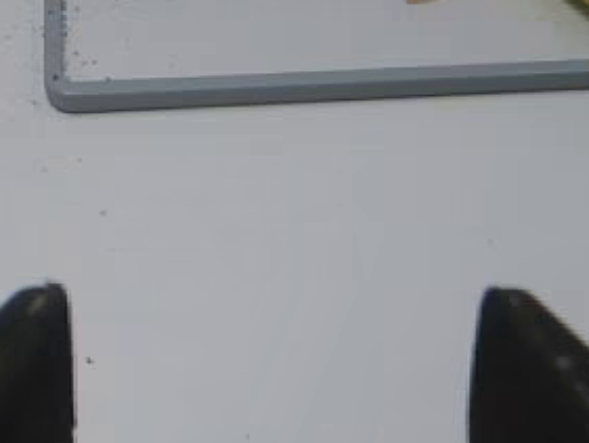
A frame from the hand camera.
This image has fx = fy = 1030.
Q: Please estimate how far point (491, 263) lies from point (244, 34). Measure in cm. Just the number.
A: 14
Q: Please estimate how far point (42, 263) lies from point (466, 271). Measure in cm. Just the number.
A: 16
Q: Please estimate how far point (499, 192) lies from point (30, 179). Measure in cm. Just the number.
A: 18
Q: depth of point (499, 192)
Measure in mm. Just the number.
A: 411
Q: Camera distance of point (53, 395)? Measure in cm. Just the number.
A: 11
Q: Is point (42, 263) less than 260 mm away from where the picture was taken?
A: no
